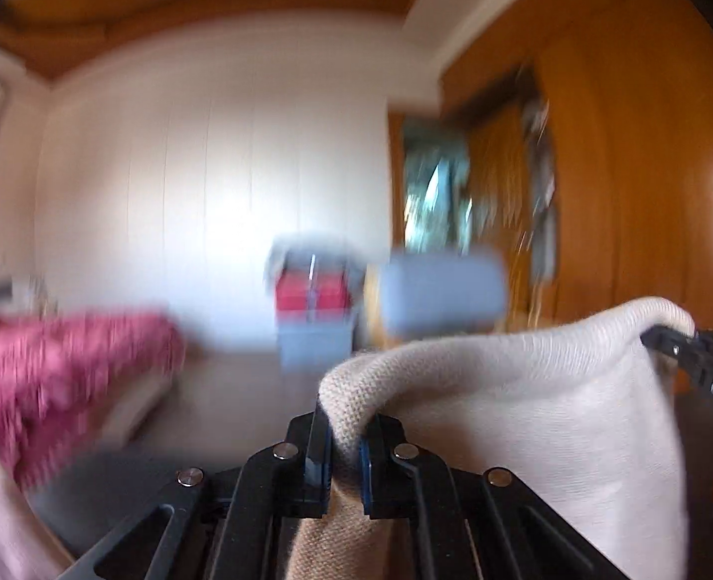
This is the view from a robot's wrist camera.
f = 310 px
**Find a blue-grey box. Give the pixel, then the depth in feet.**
(443, 289), 3 feet

